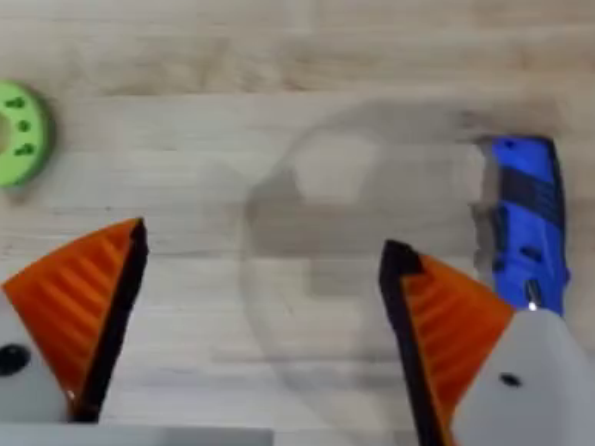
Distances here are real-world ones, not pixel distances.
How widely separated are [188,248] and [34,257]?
0.442 ft

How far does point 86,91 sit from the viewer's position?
18.03 inches

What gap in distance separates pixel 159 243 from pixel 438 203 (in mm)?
232

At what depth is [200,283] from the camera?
46.8cm

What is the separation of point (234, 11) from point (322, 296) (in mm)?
244

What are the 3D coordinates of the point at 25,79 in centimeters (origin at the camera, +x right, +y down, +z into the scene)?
(-23.0, -12.2, 45.7)

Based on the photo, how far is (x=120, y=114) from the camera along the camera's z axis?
45.9 cm

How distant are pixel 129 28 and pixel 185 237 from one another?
18.0cm

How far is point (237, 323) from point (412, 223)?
16.6cm

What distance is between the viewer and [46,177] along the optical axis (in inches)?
18.21

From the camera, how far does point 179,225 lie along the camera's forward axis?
465 mm

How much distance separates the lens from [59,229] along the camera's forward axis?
0.466 m

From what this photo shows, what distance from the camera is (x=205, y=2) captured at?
45.3cm

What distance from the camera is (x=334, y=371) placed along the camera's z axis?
1.551 ft

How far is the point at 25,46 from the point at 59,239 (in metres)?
0.165

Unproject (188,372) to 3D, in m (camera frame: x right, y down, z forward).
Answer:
(-0.093, 0.127, 0.473)

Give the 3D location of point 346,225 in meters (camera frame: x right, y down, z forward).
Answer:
(0.039, 0.002, 0.465)

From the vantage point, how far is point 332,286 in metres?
0.468
